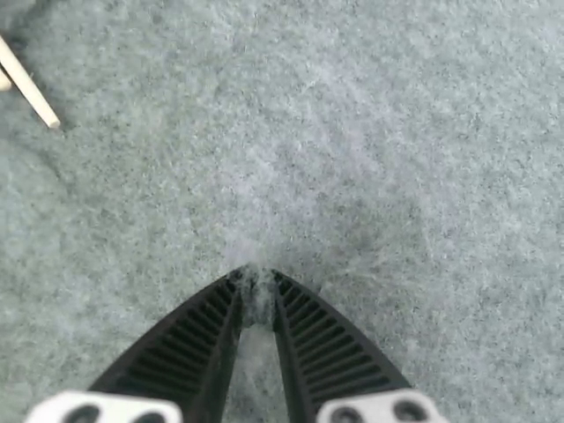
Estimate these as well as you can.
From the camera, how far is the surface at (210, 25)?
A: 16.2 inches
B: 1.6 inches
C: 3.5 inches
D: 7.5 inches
D: 7.5 inches
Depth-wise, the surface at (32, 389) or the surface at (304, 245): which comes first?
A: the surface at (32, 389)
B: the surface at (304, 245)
A: the surface at (32, 389)
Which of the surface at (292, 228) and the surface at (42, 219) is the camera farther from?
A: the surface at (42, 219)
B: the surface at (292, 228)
B: the surface at (292, 228)
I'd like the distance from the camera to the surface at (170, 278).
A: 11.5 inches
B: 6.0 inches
B: 6.0 inches
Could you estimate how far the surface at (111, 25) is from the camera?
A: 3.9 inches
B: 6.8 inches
B: 6.8 inches
